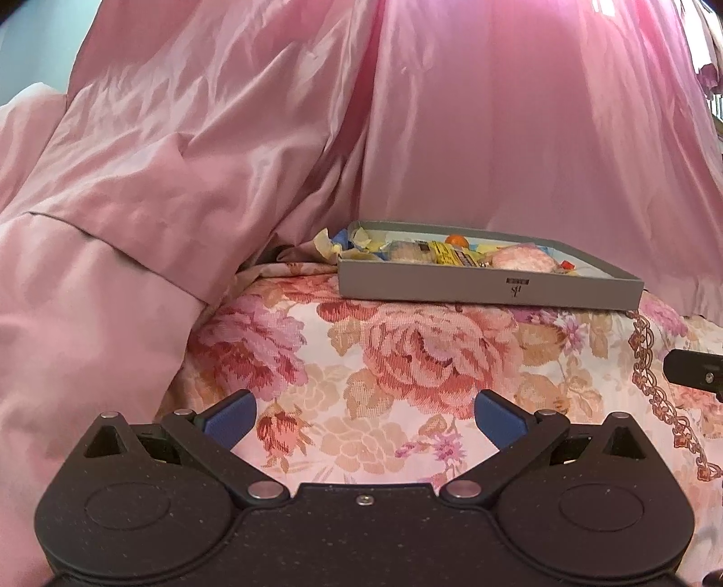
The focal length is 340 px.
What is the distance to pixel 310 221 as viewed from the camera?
38.6 cm

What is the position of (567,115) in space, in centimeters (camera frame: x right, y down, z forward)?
(37.4, -36.7, 46.7)

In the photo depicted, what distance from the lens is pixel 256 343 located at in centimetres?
27.9

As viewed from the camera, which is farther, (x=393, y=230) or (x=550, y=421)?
(x=393, y=230)

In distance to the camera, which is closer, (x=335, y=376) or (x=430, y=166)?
(x=335, y=376)

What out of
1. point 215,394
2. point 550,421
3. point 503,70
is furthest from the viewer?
point 503,70

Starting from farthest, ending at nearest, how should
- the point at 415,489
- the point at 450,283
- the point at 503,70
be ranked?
the point at 503,70, the point at 450,283, the point at 415,489

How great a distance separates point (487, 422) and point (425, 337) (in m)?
0.167

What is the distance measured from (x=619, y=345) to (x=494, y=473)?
33.7 cm

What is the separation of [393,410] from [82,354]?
22.7cm

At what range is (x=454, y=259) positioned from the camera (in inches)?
14.13

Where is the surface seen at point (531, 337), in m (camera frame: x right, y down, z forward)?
(0.155, 0.023, 0.290)

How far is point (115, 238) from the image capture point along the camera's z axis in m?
0.183

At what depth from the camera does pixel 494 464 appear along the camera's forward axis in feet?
0.221

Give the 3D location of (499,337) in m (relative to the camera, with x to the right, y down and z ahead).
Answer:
(0.121, 0.023, 0.289)

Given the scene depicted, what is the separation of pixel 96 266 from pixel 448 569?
0.769 feet

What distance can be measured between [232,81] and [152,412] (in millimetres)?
493

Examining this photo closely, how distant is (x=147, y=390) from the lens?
179mm

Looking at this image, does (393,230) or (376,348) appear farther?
(393,230)

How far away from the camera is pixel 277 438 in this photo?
0.238m

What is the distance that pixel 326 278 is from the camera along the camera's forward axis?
35.0cm

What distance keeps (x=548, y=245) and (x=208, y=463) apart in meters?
0.586

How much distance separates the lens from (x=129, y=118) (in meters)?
0.372
